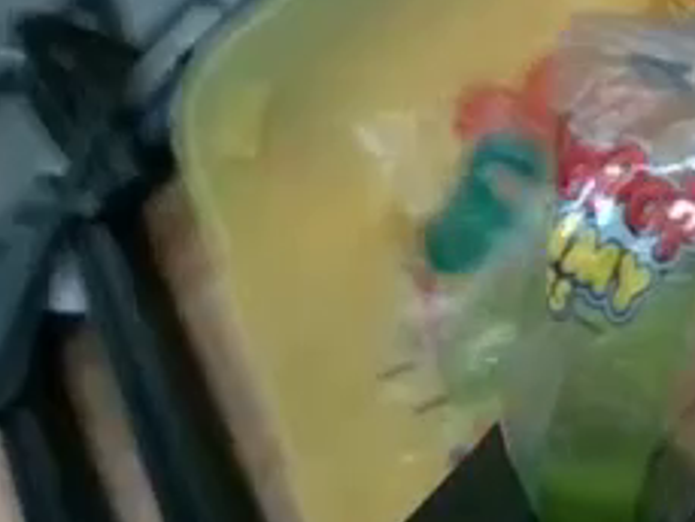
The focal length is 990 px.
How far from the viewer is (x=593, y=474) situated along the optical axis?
0.261 feet

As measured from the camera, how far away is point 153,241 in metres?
0.324

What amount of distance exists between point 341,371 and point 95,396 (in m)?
0.127

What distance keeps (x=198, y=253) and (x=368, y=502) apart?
0.424 feet

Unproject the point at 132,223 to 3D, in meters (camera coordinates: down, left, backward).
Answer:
(-0.012, 0.067, -0.323)

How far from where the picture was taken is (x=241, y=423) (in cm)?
29.3

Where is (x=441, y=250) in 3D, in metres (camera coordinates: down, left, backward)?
(-0.003, -0.024, -0.242)

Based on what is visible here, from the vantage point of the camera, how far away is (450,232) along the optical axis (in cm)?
24.1

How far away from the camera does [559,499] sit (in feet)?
0.263

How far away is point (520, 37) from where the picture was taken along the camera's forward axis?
24.1 centimetres

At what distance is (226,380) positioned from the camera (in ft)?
0.983

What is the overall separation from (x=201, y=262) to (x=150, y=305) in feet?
0.067

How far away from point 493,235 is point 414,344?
0.034 meters

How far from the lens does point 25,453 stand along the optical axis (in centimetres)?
32.6

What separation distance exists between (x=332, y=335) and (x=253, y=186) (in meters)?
0.041

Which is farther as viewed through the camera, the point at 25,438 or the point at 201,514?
the point at 25,438

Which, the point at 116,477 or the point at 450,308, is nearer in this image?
the point at 450,308

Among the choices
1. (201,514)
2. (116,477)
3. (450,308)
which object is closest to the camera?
(450,308)

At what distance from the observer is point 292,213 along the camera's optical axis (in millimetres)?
247

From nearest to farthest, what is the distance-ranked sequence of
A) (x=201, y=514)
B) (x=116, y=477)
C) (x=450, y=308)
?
(x=450, y=308) < (x=201, y=514) < (x=116, y=477)

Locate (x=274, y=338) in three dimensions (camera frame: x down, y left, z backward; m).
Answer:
(0.017, 0.015, -0.219)

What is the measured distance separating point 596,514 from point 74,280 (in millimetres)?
264
